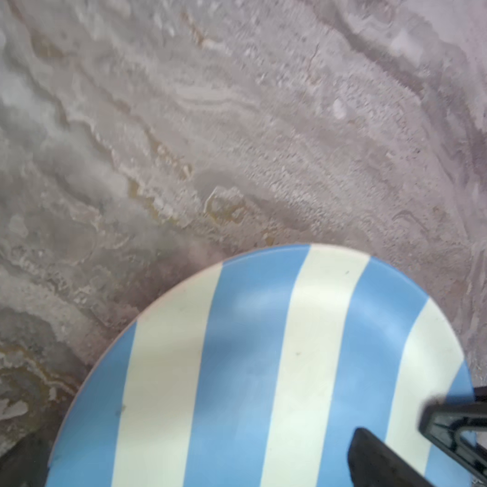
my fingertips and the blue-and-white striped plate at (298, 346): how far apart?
Around 2.6 in to the blue-and-white striped plate at (298, 346).
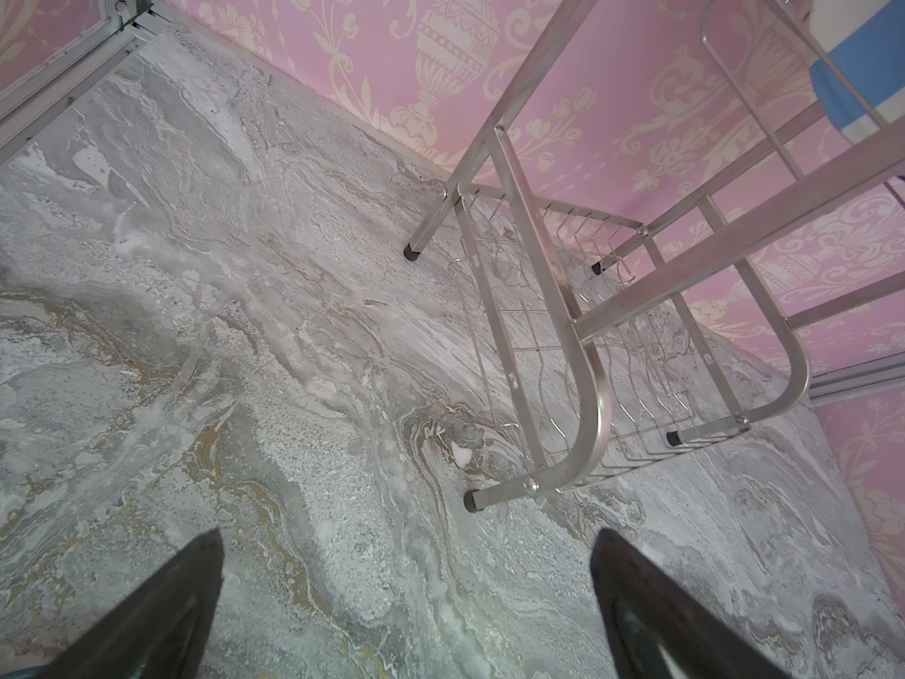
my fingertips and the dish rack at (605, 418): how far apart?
Around 6.2 in to the dish rack at (605, 418).
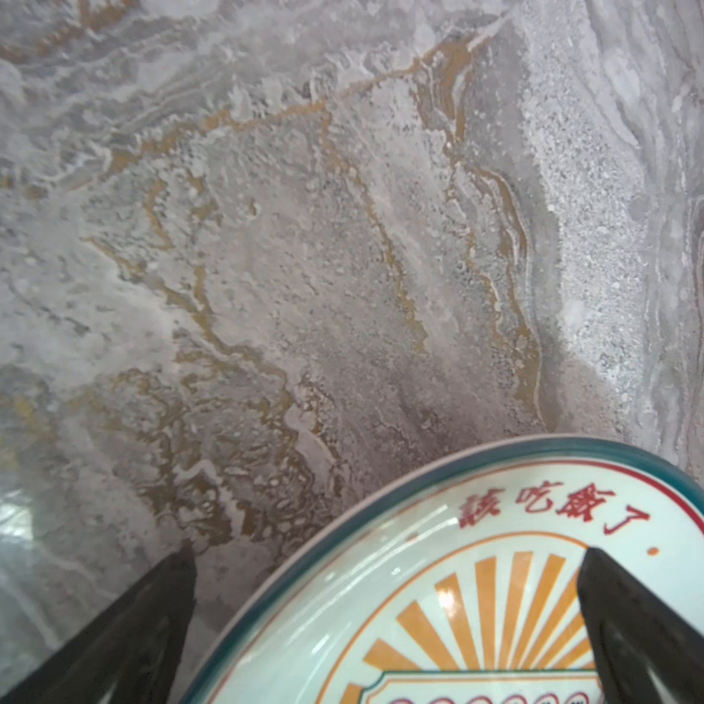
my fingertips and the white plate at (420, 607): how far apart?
Around 1.1 in to the white plate at (420, 607).
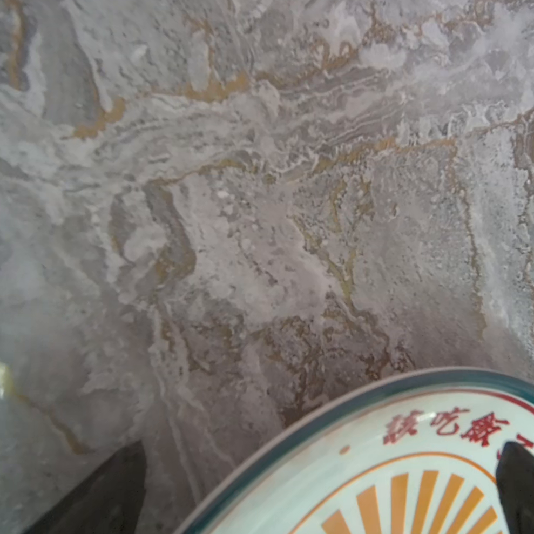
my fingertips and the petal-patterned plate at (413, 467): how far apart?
Around 1.6 in to the petal-patterned plate at (413, 467).
